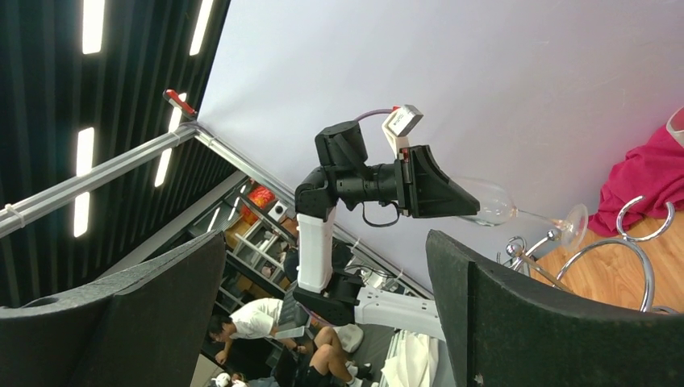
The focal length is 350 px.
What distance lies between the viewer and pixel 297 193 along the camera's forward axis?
0.572 meters

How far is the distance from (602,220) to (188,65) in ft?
9.759

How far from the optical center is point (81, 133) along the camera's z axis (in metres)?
2.217

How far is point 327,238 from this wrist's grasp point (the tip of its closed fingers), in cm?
47.5

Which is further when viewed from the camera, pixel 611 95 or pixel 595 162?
pixel 595 162

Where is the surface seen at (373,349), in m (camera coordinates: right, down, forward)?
(0.334, 1.538, 3.362)

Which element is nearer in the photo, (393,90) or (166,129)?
(393,90)

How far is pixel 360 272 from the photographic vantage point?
3.381ft

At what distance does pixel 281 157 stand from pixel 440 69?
480mm

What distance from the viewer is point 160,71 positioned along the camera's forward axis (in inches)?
100.55

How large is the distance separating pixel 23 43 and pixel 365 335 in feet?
11.695

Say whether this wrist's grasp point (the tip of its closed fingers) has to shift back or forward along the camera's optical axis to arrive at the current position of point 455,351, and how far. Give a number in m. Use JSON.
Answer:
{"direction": "back", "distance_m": 0.036}

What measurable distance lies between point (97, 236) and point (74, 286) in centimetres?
66.2

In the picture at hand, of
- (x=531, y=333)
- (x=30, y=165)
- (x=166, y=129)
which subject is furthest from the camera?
(x=166, y=129)

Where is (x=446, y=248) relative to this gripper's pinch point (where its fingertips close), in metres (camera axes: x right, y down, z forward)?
(0.044, 0.001, -0.026)

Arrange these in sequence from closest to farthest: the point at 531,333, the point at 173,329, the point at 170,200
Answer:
1. the point at 531,333
2. the point at 173,329
3. the point at 170,200

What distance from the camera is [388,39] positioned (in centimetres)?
73.0

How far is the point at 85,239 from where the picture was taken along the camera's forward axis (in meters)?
3.090

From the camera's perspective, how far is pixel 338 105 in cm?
84.3

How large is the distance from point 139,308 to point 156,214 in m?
4.489

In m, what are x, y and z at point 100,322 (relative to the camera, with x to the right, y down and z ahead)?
(-0.050, 0.027, 0.071)

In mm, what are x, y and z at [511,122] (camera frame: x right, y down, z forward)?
(364, -146, 727)

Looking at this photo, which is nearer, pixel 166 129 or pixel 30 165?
pixel 30 165

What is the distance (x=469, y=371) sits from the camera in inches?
3.95

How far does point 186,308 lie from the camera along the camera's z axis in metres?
0.111

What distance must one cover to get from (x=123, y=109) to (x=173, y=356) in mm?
2856

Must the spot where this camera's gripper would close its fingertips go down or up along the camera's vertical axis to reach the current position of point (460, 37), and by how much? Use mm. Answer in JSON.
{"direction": "up", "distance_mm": 324}
